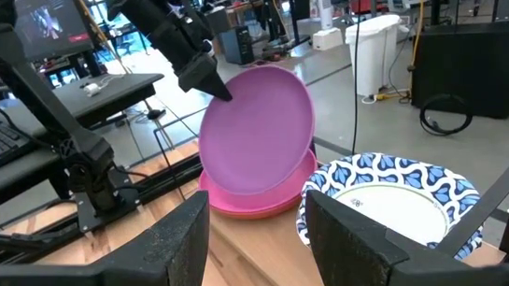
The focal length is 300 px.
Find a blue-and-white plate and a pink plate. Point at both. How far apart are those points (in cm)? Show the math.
Blue-and-white plate: pixel (407, 193), depth ≈ 38.9 cm
Pink plate: pixel (256, 134), depth ≈ 46.3 cm
Offset in the image plane ≈ 20.7 cm
Depth offset = 46.3 − 38.9 = 7.4 cm
Distance = √(offset in the image plane² + depth offset²) = √(20.7² + 7.4²) = 22.0 cm
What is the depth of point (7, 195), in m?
0.782
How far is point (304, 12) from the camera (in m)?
4.882
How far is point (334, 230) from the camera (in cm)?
8.2
